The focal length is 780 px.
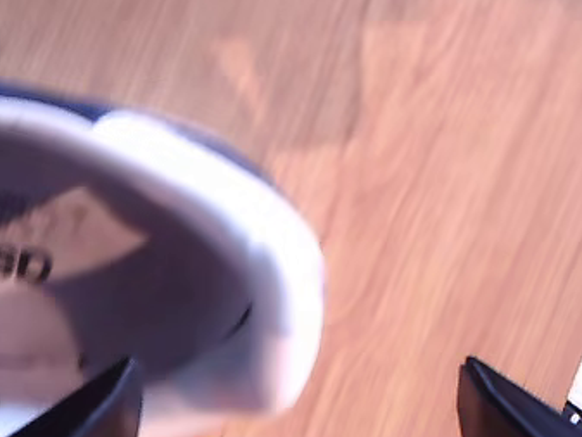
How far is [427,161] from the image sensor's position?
0.830 ft

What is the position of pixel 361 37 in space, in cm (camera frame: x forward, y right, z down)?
(24.5, 2.2, -5.7)

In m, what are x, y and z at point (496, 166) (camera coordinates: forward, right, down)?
(0.258, 0.067, -0.017)

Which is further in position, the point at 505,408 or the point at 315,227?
the point at 315,227

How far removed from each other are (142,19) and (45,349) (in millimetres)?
99

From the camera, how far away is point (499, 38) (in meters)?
0.255

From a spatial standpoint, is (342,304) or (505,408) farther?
(342,304)

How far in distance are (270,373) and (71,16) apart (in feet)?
0.406

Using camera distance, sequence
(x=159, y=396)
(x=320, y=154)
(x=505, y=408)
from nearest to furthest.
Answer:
(x=505, y=408)
(x=159, y=396)
(x=320, y=154)

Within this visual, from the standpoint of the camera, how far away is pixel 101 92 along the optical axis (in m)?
0.231

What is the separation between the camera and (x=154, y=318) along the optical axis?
21.7 cm

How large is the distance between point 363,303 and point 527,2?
0.365 ft

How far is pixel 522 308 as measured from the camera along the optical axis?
0.264 metres

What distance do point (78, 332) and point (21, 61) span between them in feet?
0.261

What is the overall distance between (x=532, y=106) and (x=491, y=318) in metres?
0.072

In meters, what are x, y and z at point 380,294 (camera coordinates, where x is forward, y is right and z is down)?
(0.253, 0.029, 0.025)

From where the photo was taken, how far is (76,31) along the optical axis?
0.748 feet

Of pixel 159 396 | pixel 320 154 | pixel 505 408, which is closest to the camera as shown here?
pixel 505 408

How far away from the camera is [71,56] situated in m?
0.228

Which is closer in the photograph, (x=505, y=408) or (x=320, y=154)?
(x=505, y=408)

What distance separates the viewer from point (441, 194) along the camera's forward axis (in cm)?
25.5

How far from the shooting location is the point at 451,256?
25.7 centimetres
